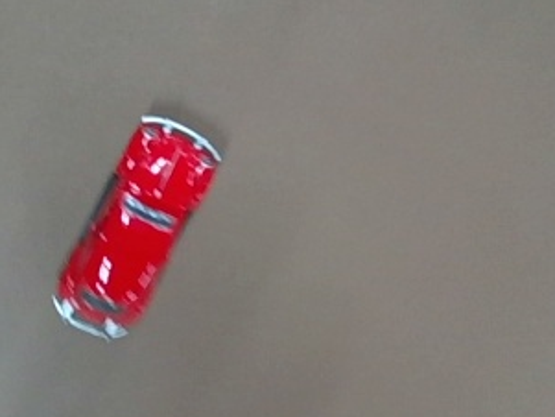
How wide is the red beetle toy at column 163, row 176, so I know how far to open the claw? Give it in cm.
4.2cm.
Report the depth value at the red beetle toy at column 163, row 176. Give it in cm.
34.6cm.
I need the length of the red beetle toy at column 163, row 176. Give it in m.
0.118m.
